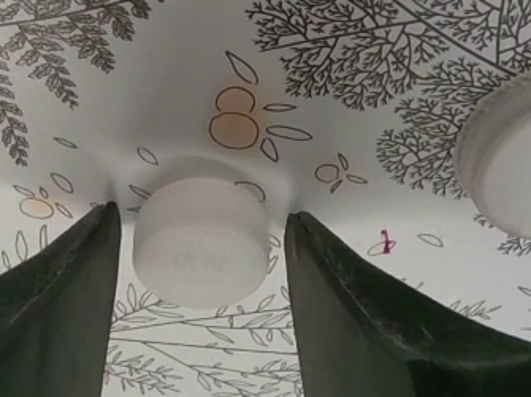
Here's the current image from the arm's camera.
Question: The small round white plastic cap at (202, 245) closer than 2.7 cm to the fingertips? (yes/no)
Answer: Yes.

